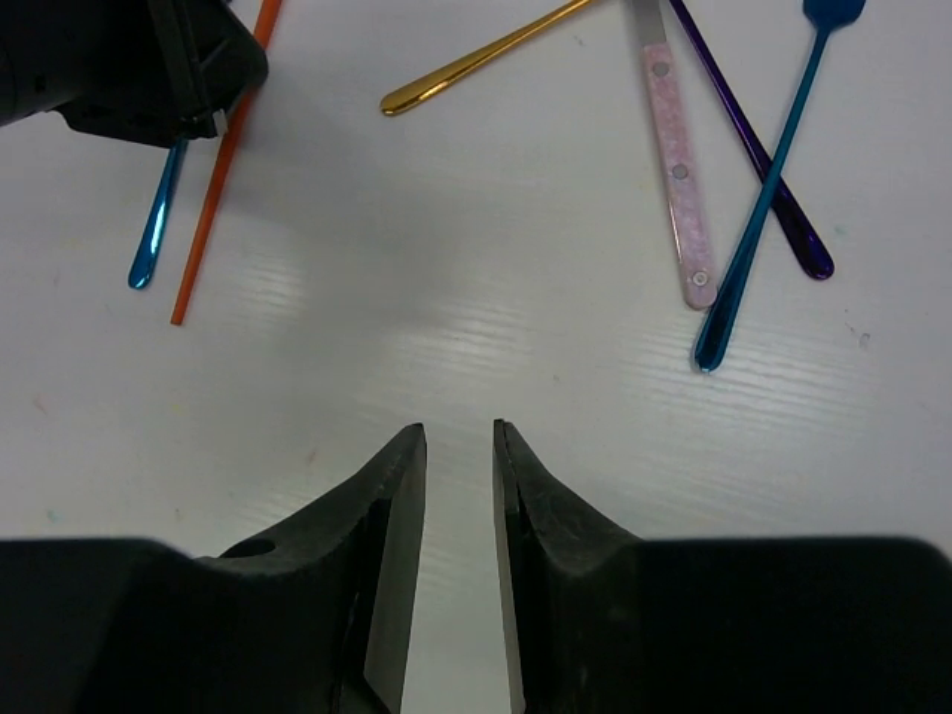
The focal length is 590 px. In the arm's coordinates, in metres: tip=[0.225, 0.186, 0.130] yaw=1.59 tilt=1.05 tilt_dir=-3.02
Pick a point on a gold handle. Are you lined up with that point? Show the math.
Gold handle: at (411, 95)
Going straight down, the gripper lands at: (514, 446)
Offset right in the picture: about -0.044 m
Offset up in the picture: about 0.165 m
Picture right, in the arm's axes = (cos(yaw), sin(yaw)) = (cos(1.59), sin(1.59)) = (-0.019, 1.000)
Picture up, in the arm's axes = (-sin(yaw), cos(yaw)) = (-1.000, -0.019)
Move = offset right * picture right + offset up * picture up = -0.044 * (-0.019, 1.000) + 0.165 * (-1.000, -0.019) = (-0.164, -0.047) m
New position = tip + move = (0.225, 0.186) + (-0.164, -0.047) = (0.061, 0.139) m
Distance to move = sqrt((-0.164)^2 + (-0.047)^2) = 0.171 m
Lined up (within 0.02 m)? 0.171 >= 0.02, so no
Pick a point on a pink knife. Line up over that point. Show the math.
Pink knife: at (695, 261)
Going straight down, the gripper lands at: (514, 446)
Offset right in the picture: about 0.078 m
Offset up in the picture: about 0.076 m
Picture right, in the arm's axes = (cos(yaw), sin(yaw)) = (cos(1.59), sin(1.59)) = (-0.019, 1.000)
Picture up, in the arm's axes = (-sin(yaw), cos(yaw)) = (-1.000, -0.019)
Move = offset right * picture right + offset up * picture up = 0.078 * (-0.019, 1.000) + 0.076 * (-1.000, -0.019) = (-0.077, 0.077) m
New position = tip + move = (0.225, 0.186) + (-0.077, 0.077) = (0.148, 0.263) m
Distance to move = sqrt((-0.077)^2 + 0.077^2) = 0.109 m
Lined up to begin with (within 0.02 m)? 0.109 >= 0.02, so no
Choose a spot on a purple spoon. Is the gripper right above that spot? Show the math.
Purple spoon: at (814, 259)
Going straight down, the gripper lands at: (514, 446)
Offset right in the picture: about 0.125 m
Offset up in the picture: about 0.074 m
Picture right, in the arm's axes = (cos(yaw), sin(yaw)) = (cos(1.59), sin(1.59)) = (-0.019, 1.000)
Picture up, in the arm's axes = (-sin(yaw), cos(yaw)) = (-1.000, -0.019)
Move = offset right * picture right + offset up * picture up = 0.125 * (-0.019, 1.000) + 0.074 * (-1.000, -0.019) = (-0.076, 0.124) m
New position = tip + move = (0.225, 0.186) + (-0.076, 0.124) = (0.149, 0.310) m
Distance to move = sqrt((-0.076)^2 + 0.124^2) = 0.145 m
Lined up (within 0.02 m)? 0.145 >= 0.02, so no
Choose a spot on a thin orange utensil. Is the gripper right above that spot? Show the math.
Thin orange utensil: at (265, 23)
Going straight down, the gripper lands at: (514, 446)
Offset right in the picture: about -0.120 m
Offset up in the picture: about 0.213 m
Picture right, in the arm's axes = (cos(yaw), sin(yaw)) = (cos(1.59), sin(1.59)) = (-0.019, 1.000)
Picture up, in the arm's axes = (-sin(yaw), cos(yaw)) = (-1.000, -0.019)
Move = offset right * picture right + offset up * picture up = -0.120 * (-0.019, 1.000) + 0.213 * (-1.000, -0.019) = (-0.211, -0.124) m
New position = tip + move = (0.225, 0.186) + (-0.211, -0.124) = (0.014, 0.062) m
Distance to move = sqrt((-0.211)^2 + (-0.124)^2) = 0.245 m
Lined up (within 0.02 m)? 0.245 >= 0.02, so no
